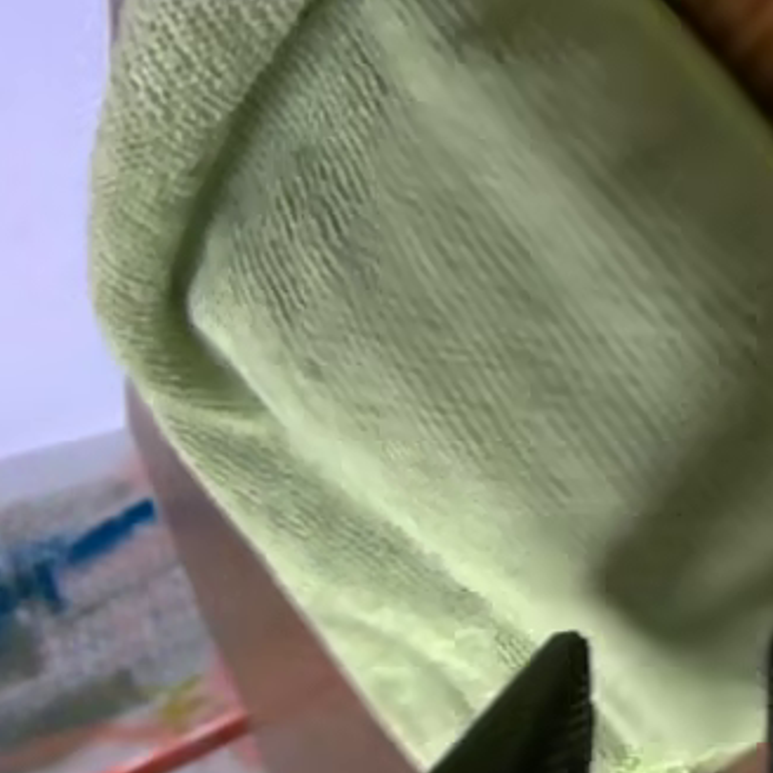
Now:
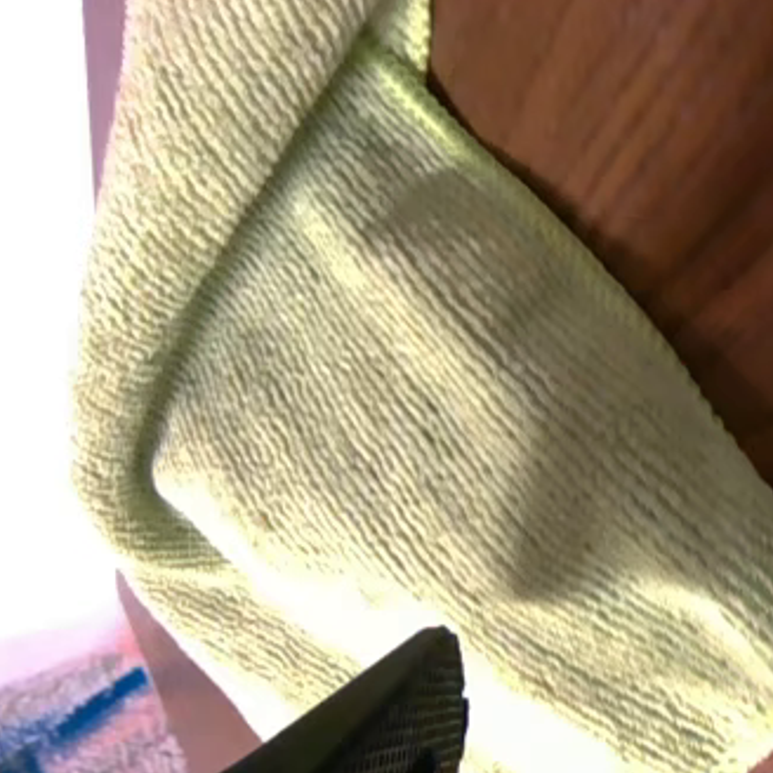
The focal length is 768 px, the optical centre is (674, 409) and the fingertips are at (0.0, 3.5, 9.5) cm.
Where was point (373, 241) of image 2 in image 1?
[462, 47]
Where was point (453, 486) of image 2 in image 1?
[548, 354]
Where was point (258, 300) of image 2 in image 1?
[313, 111]
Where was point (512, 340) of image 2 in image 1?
[640, 186]
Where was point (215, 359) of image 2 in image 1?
[261, 177]
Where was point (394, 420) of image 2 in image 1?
[473, 267]
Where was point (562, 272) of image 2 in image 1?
[693, 100]
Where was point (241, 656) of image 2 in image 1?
[274, 511]
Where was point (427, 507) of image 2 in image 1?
[517, 377]
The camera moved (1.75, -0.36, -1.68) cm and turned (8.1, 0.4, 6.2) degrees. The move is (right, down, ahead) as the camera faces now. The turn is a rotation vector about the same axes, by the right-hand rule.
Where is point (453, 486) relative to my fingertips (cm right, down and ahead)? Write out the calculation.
Same point in image 1: (548, 354)
Lens distortion: small
With the camera's turn undone = (548, 354) rotated by (-8.1, -0.4, -6.2) degrees = (543, 477)
Shift in x = 543 - 453 = 90 px
Pixels from centre = 543 - 674 = -131 px
Depth = (focal length × move right - pixels from centre × move ahead) / shift = (768 × 1.75 - (-131) × (-1.68)) / 90 = (1344 - 220.08) / 90 = 1123.92 / 90 = 12.5 cm
Right of the camera = (x - centre x) × depth / focal length = (453 - 674) × 12.5 / 768 = -3.6 cm
Down from the camera = (y - centre y) × depth / focal length = (486 - 409) × 12.5 / 768 = 1.3 cm
Offset = (right, down, depth) - fingertips = (-3.6, 1.3, 12.5) - (0.0, 3.5, 9.5) = (-3.6, -2.2, 3.0) cm
Is that point where the fingertips would close? no
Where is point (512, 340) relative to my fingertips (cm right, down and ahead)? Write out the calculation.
Same point in image 1: (640, 186)
Lens distortion: small
With the camera's turn undone = (640, 186) rotated by (-8.1, -0.4, -6.2) degrees = (618, 305)
Shift in x = 618 - 512 = 106 px
Pixels from centre = 618 - 674 = -56 px
Depth = (focal length × move right - pixels from centre × move ahead) / shift = (768 × 1.75 - (-56) × (-1.68)) / 106 = (1344 - 94.08) / 106 = 1249.92 / 106 = 11.8 cm
Right of the camera = (x - centre x) × depth / focal length = (512 - 674) × 11.8 / 768 = -2.5 cm
Down from the camera = (y - centre y) × depth / focal length = (340 - 409) × 11.8 / 768 = -1.1 cm
Offset = (right, down, depth) - fingertips = (-2.5, -1.1, 11.8) - (0.0, 3.5, 9.5) = (-2.5, -4.6, 2.3) cm
Is that point where the fingertips would close? no
